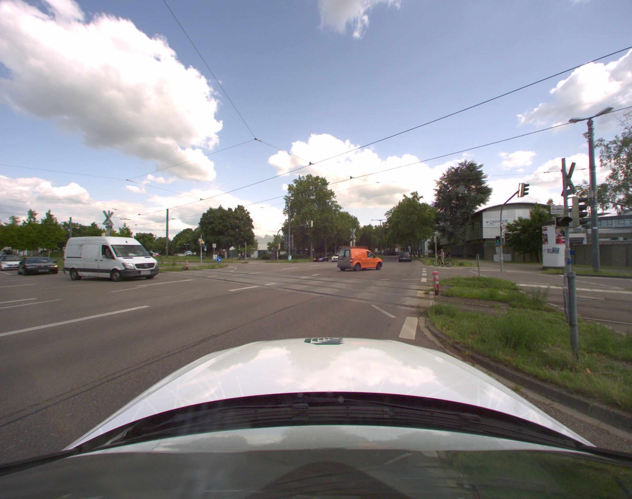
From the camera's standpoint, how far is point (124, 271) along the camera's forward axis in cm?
1278

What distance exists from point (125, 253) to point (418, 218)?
43.5 metres

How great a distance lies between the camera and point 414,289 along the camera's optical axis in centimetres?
972

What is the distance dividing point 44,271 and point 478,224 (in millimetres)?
57708

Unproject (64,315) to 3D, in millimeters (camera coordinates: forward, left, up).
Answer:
(5792, 6272, -1633)

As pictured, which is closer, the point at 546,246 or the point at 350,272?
the point at 350,272

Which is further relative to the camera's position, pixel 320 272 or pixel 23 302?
pixel 320 272

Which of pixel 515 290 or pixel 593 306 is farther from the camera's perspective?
pixel 515 290

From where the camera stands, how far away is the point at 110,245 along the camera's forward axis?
13290 mm

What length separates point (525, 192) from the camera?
1523 cm

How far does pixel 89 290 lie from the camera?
9634 mm

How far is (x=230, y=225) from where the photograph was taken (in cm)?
5232

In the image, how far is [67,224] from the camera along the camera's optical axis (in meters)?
72.8

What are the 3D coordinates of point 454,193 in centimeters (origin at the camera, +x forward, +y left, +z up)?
(4188, -2371, 952)

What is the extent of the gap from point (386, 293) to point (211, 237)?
49.8m

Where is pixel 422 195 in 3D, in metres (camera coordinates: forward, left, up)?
(43.34, -18.79, 9.53)

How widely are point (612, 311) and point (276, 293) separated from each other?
30.7 feet

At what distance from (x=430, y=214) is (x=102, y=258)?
4398cm

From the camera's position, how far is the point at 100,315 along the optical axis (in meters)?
5.73

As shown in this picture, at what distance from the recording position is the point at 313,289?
9.63 m

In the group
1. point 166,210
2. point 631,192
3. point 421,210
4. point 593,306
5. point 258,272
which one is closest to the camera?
point 593,306

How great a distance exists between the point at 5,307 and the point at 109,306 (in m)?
3.01

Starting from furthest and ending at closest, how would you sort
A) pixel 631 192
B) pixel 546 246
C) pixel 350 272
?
pixel 631 192
pixel 546 246
pixel 350 272
